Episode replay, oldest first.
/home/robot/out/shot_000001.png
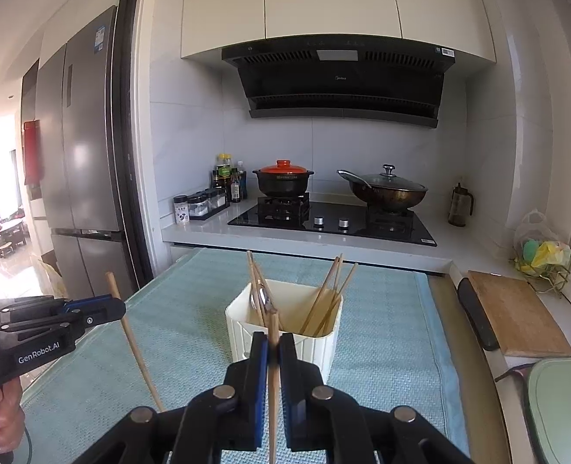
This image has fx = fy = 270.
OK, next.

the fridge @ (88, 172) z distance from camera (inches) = 35.7
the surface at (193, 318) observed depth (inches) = 21.2
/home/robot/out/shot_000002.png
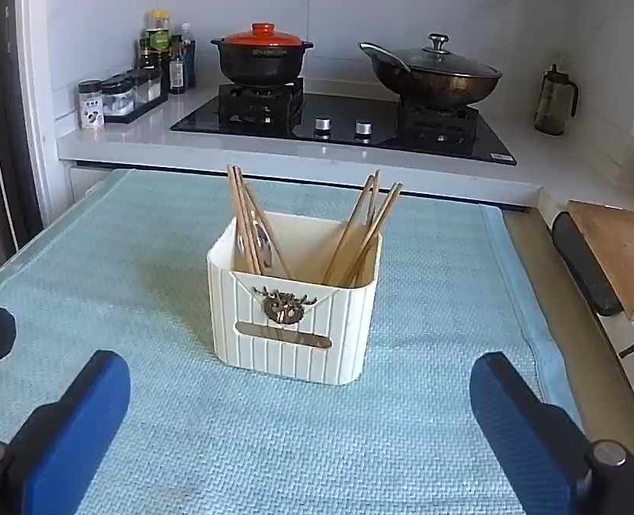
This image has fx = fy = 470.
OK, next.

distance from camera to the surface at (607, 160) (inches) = 36.4
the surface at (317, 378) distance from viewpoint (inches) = 18.7
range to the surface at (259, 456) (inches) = 15.6
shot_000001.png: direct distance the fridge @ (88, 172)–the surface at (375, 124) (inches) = 51.5
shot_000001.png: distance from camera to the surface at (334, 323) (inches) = 13.6
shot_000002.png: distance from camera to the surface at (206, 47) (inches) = 51.7
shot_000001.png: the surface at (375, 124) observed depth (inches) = 45.5
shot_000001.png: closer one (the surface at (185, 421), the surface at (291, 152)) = surface at (185, 421)
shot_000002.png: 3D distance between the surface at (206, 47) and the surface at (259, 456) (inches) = 49.7
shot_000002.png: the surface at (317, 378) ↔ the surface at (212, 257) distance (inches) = 6.4
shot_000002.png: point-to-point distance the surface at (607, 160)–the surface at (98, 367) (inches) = 44.0
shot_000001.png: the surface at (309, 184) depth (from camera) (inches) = 52.7
